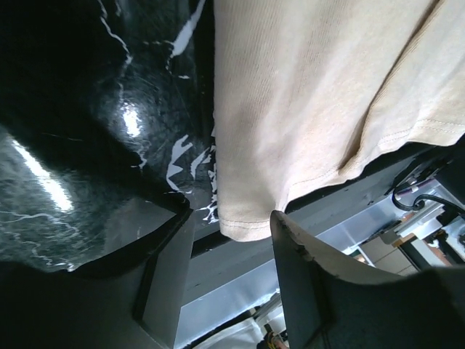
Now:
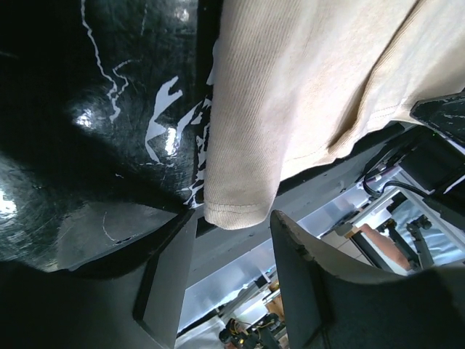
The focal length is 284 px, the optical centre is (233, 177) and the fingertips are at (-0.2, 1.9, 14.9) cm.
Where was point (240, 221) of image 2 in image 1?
[249, 235]
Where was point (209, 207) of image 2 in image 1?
[223, 222]
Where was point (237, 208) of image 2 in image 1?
[245, 224]
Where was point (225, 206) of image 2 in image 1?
[235, 223]
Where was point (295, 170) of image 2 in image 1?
[304, 191]
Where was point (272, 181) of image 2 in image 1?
[275, 203]
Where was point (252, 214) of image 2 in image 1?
[260, 230]
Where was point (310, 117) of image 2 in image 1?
[311, 149]
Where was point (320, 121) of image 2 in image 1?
[323, 150]
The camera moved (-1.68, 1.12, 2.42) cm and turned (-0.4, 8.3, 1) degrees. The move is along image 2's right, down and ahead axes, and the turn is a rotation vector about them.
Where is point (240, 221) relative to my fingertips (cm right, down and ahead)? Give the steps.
Same point in image 1: (249, 235)
Lens distortion: small
Without the rotation = (249, 235) rotated by (0.4, -8.3, -1) degrees = (209, 233)
Shift in x = 209 - 240 = -31 px
Pixels from centre = 209 - 233 = -24 px
Depth = (focal length · move right - pixels from centre · move ahead) / shift = (284 · (-1.68) - (-24) · 2.42) / (-31) = (-477.12 - (-58.08)) / (-31) = -419.04 / (-31) = 13.5 cm
Right of the camera = (x - centre x) · depth / focal length = (240 - 233) · 13.5 / 284 = 0.3 cm
Down from the camera = (y - centre y) · depth / focal length = (221 - 177) · 13.5 / 284 = 2.1 cm
Offset = (right, down, depth) - fingertips = (0.3, 2.1, 13.5) - (-0.2, 1.9, 14.9) = (0.5, 0.2, -1.4) cm
Would the fingertips close on that exact spot? yes
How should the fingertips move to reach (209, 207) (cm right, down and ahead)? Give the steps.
Same point in image 1: (223, 222)
Lens distortion: small
Without the rotation = (223, 222) rotated by (0.4, -8.3, -1) degrees = (182, 221)
Shift in x = 182 - 209 = -27 px
Pixels from centre = 182 - 233 = -51 px
Depth = (focal length · move right - pixels from centre · move ahead) / shift = (284 · (-1.68) - (-51) · 2.42) / (-27) = (-477.12 - (-123.42)) / (-27) = -353.7 / (-27) = 13.1 cm
Right of the camera = (x - centre x) · depth / focal length = (209 - 233) · 13.1 / 284 = -1.1 cm
Down from the camera = (y - centre y) · depth / focal length = (207 - 177) · 13.1 / 284 = 1.4 cm
Offset = (right, down, depth) - fingertips = (-1.1, 1.4, 13.1) - (-0.2, 1.9, 14.9) = (-0.9, -0.5, -1.8) cm
Would the fingertips close on that exact spot? maybe
